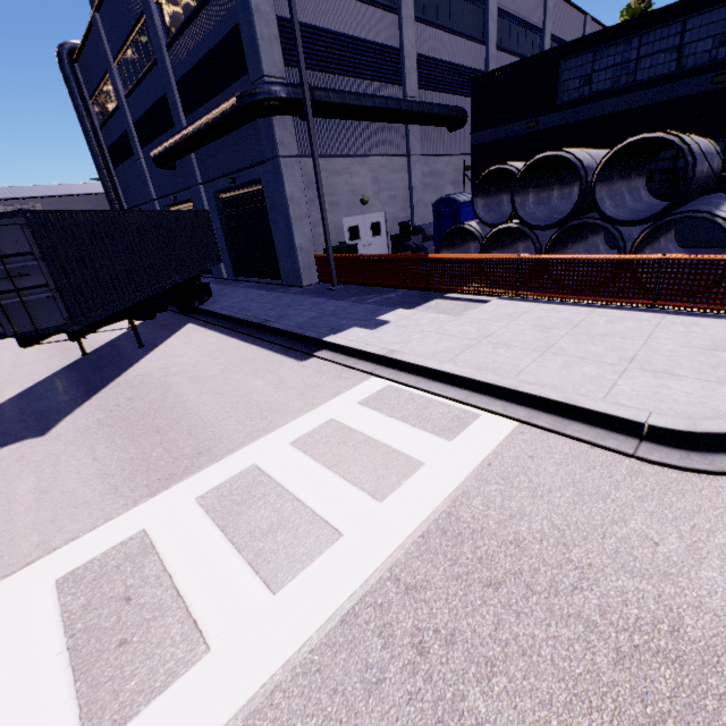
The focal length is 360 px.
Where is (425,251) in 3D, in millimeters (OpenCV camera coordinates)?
(3060, -5430, 17641)

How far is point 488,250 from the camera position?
12.3 metres

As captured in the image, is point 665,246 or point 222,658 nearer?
point 222,658

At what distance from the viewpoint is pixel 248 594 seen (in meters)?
3.26

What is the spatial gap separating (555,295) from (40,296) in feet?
40.5

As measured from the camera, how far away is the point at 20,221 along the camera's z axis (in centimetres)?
695

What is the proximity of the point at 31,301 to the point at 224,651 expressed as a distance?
26.3ft

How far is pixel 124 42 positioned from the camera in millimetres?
20172

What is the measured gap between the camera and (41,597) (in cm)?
349

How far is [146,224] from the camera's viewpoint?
37.5 ft

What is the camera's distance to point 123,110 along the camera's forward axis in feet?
76.1

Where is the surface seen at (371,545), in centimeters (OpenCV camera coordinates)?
(8, 180, 358)

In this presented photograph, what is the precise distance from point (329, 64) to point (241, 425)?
1599cm

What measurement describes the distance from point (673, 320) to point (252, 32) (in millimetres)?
15551

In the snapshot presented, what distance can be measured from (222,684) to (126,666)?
2.78 ft

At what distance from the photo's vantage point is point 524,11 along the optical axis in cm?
2375

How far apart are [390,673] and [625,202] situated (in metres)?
13.1

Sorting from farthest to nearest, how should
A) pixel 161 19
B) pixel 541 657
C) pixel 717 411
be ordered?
pixel 161 19 > pixel 717 411 > pixel 541 657

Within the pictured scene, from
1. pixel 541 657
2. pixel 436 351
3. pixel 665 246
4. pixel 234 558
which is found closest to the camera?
pixel 541 657

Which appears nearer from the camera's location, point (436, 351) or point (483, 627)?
point (483, 627)

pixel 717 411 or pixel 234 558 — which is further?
pixel 717 411

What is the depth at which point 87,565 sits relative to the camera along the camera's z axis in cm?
377

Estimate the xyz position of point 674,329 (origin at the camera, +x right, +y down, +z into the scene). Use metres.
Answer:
(5.82, -0.63, 6.79)
